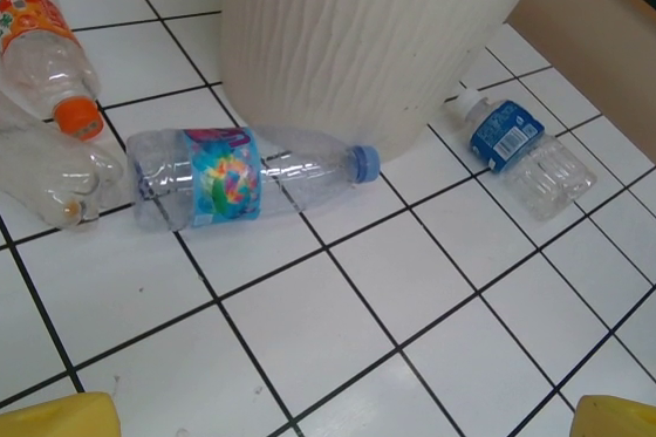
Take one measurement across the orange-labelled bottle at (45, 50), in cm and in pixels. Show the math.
Real span ~ 5.9 cm
Edges: (4, 71), (75, 35)
Span in pixels = sqrt((75 - 4)**2 + (71 - 35)**2) = 80 px
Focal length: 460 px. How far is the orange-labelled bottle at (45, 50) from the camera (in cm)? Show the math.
Distance from the camera = focal length * real span / span in pixels = 460 * 5.9 / 80 = 33.9 cm
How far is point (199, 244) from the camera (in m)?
0.351
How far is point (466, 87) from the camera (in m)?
0.570
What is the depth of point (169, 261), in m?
0.336
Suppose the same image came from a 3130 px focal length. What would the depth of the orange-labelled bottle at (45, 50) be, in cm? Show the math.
Distance from the camera = focal length * real span / span in pixels = 3130 * 5.9 / 80 = 230.8 cm
